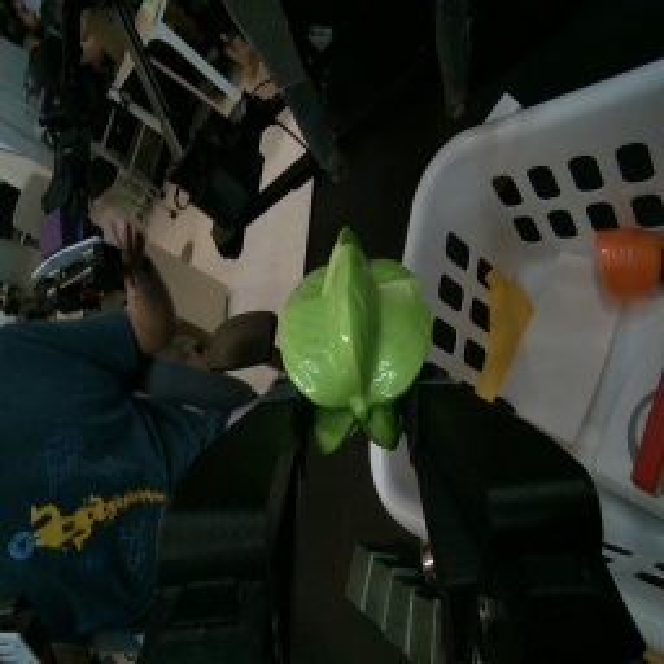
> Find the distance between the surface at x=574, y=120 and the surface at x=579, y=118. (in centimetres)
approximately 0.3 centimetres
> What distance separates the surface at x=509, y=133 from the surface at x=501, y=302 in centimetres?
approximately 10.5 centimetres
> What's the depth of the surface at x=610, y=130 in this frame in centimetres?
approximately 22.1 centimetres
